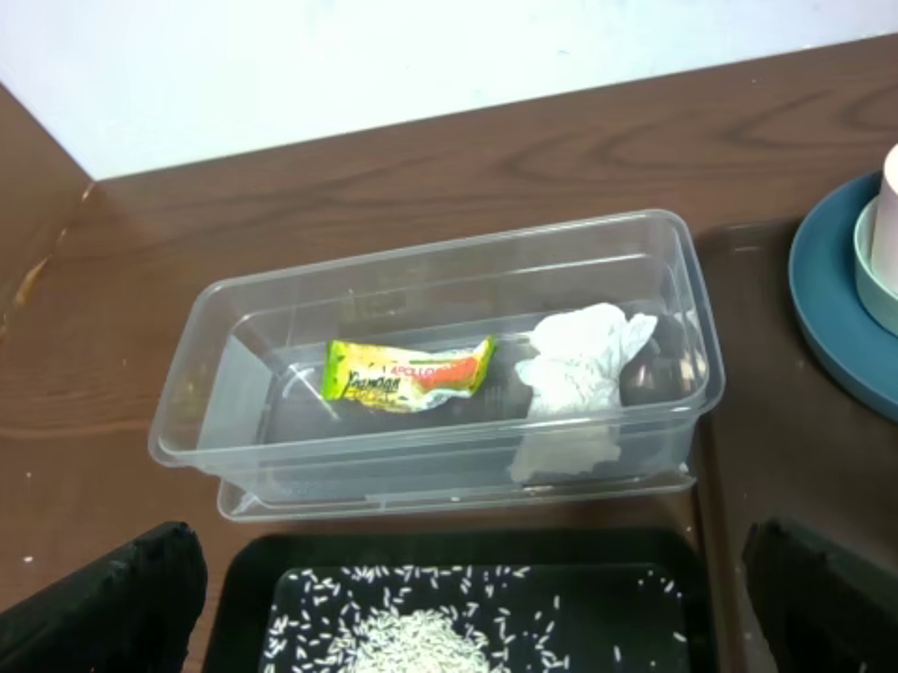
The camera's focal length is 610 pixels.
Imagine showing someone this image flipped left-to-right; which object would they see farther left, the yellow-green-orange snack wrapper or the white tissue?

The white tissue.

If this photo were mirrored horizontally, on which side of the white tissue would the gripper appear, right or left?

Right.

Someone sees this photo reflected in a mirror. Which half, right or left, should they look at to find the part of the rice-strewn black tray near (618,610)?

Left.

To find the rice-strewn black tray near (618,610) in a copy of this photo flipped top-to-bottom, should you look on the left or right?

Right.

